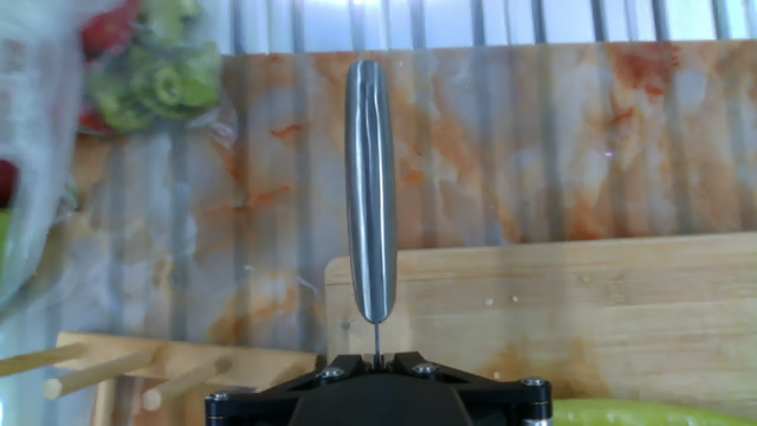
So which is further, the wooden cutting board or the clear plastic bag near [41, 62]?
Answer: the wooden cutting board
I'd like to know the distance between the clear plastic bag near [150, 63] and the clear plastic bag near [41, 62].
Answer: 0.078 meters
